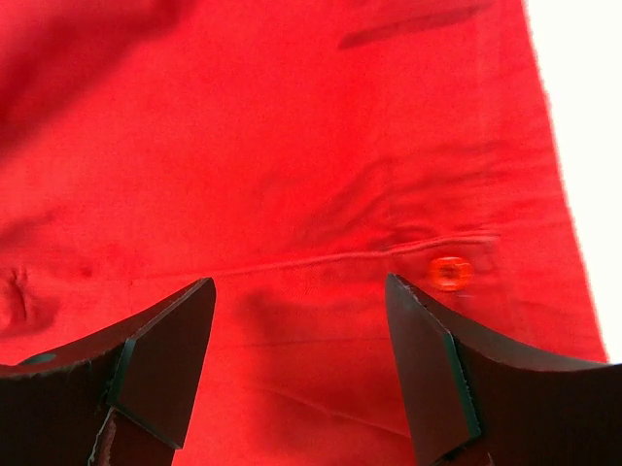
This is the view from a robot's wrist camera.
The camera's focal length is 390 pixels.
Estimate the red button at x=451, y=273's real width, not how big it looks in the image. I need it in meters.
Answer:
Around 0.016 m across.
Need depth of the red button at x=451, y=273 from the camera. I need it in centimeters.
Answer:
15.1 cm, roughly.
